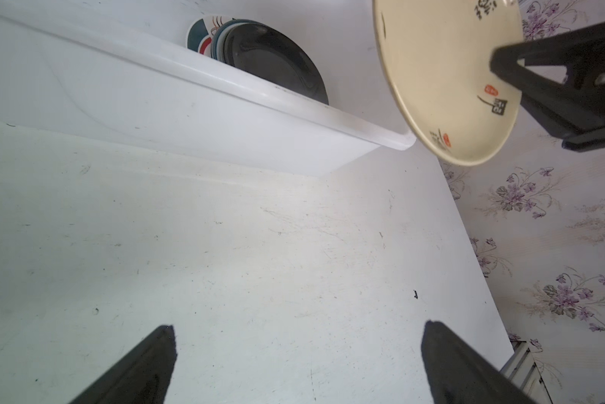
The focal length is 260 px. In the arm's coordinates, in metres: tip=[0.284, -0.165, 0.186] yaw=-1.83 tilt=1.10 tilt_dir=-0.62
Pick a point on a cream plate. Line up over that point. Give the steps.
Cream plate: at (447, 13)
Going straight down, the gripper lands at: (188, 342)
Offset right in the image: about 0.082 m
Offset up in the image: about 0.189 m
Image right, in the arm's axes = (cos(yaw), sin(yaw)) = (cos(-1.83), sin(-1.83)) = (-0.256, -0.967)
Image up, in the arm's axes = (-sin(yaw), cos(yaw)) = (0.967, -0.256)
Move = offset right * image right + offset up * image up = 0.082 * (-0.256, -0.967) + 0.189 * (0.967, -0.256) = (0.162, -0.128) m
Target = tip + move = (0.284, -0.165) + (0.162, -0.128) = (0.446, -0.293) m
Distance to move = sqrt(0.162^2 + (-0.128)^2) = 0.206 m
Lined up already (within 0.02 m)? 0.206 >= 0.02, so no
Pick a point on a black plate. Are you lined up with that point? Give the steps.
Black plate: at (259, 51)
Going straight down, the gripper lands at: (188, 342)
Offset right in the image: about 0.014 m
Offset up in the image: about 0.325 m
Image right, in the arm's axes = (cos(yaw), sin(yaw)) = (cos(-1.83), sin(-1.83)) = (-0.256, -0.967)
Image up, in the arm's axes = (-sin(yaw), cos(yaw)) = (0.967, -0.256)
Move = offset right * image right + offset up * image up = 0.014 * (-0.256, -0.967) + 0.325 * (0.967, -0.256) = (0.311, -0.097) m
Target = tip + move = (0.284, -0.165) + (0.311, -0.097) = (0.595, -0.262) m
Distance to move = sqrt(0.311^2 + (-0.097)^2) = 0.326 m
Lined up (within 0.02 m)? 0.326 >= 0.02, so no
